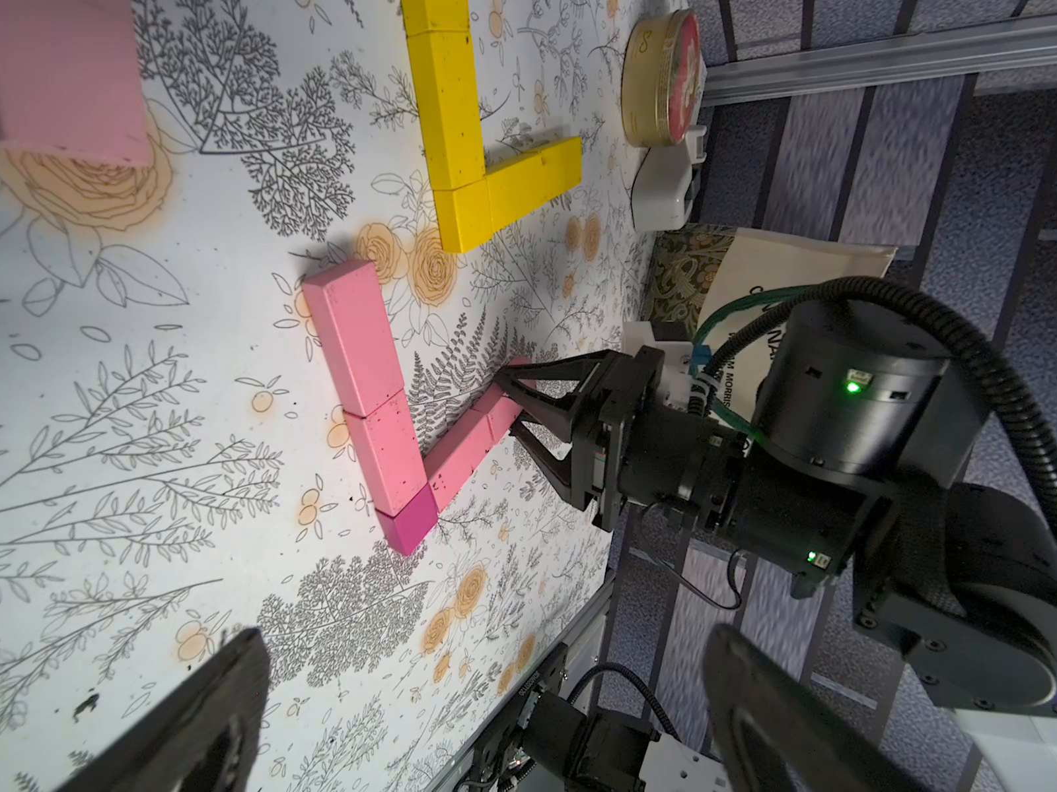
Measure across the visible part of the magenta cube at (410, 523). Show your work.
Physical size ≈ 3.3 cm
Opposite edges: (385, 537), (437, 509)
Size in the image = √((437 − 385)² + (537 − 509)²) = 59 px
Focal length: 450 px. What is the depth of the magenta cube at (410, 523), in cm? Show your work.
Depth = focal length × physical size / size in the image = 450 × 3.3 / 59 = 25.2 cm
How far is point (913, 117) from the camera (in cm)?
54.3
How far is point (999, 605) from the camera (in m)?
0.17
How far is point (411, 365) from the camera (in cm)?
24.4
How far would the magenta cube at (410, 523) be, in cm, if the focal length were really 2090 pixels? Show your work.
Depth = focal length × physical size / size in the image = 2090 × 3.3 / 59 = 116.9 cm
